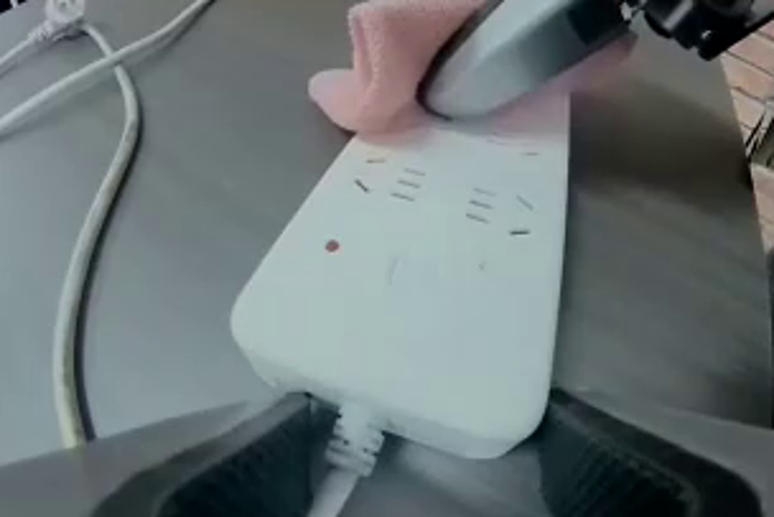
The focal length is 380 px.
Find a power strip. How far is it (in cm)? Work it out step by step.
Position in the image: (429, 248)
Edges: (268, 249), (561, 280)
Size in pixels = √((561 − 268)² + (280 − 249)²) = 295 px
Physical size ≈ 8.7 cm
Distance = focal length × physical size / size in pixels = 380 × 8.7 / 295 = 11.2 cm
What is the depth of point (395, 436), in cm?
10.3
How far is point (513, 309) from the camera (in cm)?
10.3
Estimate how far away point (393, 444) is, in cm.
10.1
